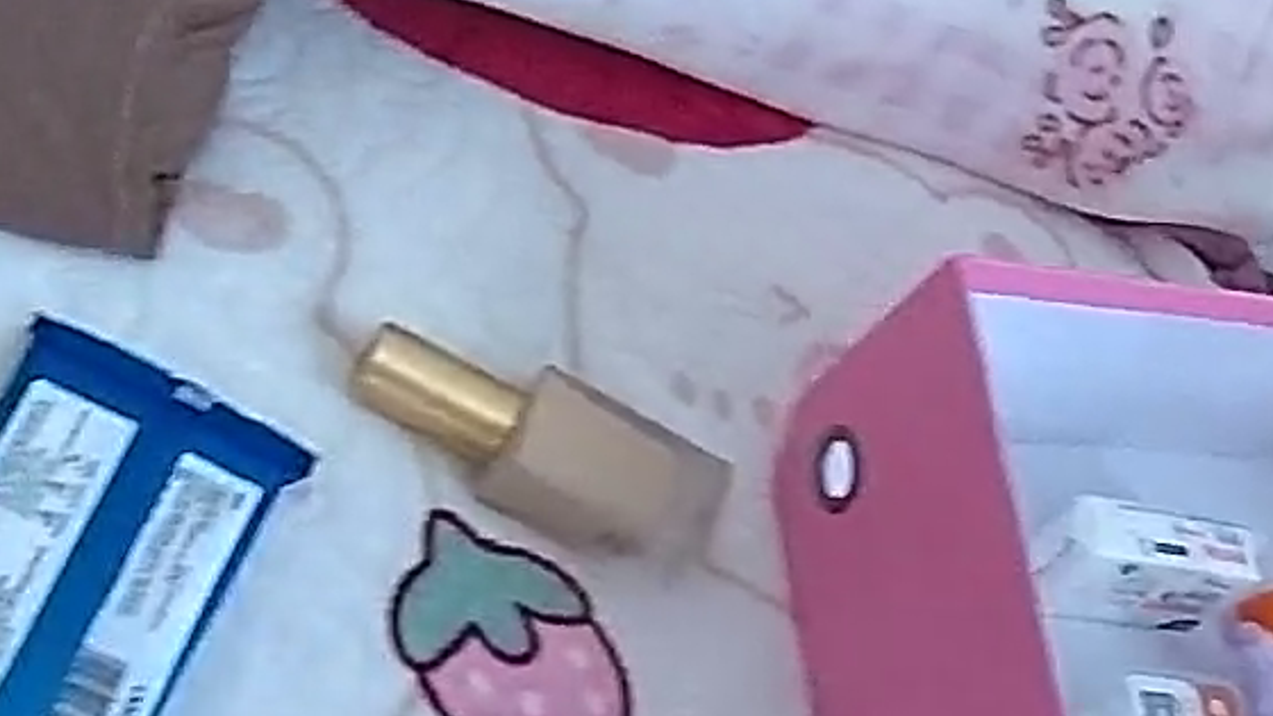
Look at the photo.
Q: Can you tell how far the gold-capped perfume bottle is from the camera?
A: 47.1 cm
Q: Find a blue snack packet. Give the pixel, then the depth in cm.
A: (x=64, y=580), 41.4 cm
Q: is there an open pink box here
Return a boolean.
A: True
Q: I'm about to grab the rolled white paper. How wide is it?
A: I can't see the rolled white paper here.
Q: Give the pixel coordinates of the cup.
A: I can't find the cup in this picture.
